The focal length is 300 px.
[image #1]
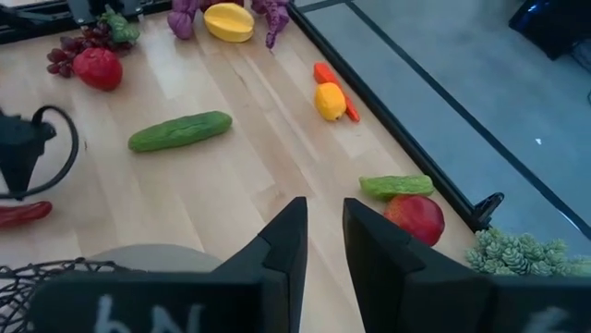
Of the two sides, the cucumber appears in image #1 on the left.
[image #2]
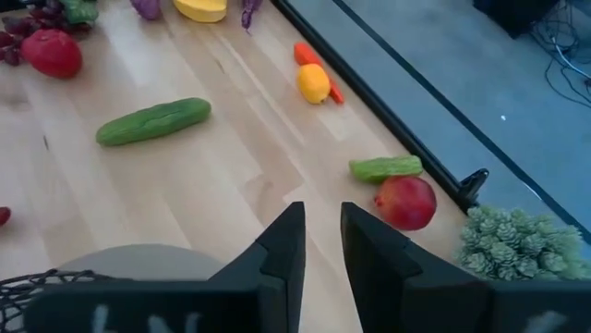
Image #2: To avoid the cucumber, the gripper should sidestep right.
